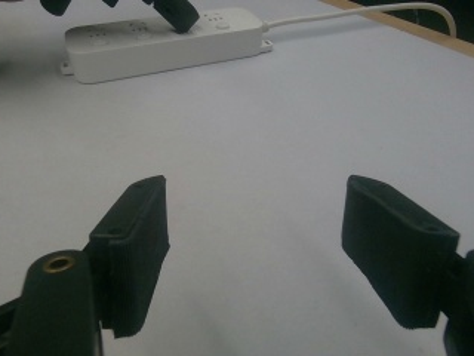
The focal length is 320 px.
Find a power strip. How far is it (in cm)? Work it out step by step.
Location: (122, 49)
Edge pixels: (68, 57), (261, 32)
Span in the image = √((261 - 68)² + (57 - 32)²) = 195 px
True span ≈ 19.3 cm
Depth = focal length × true span / span in the image = 320 × 19.3 / 195 = 31.7 cm
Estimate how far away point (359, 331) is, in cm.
15.5
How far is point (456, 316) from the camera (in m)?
0.071
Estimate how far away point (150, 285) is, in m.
0.082
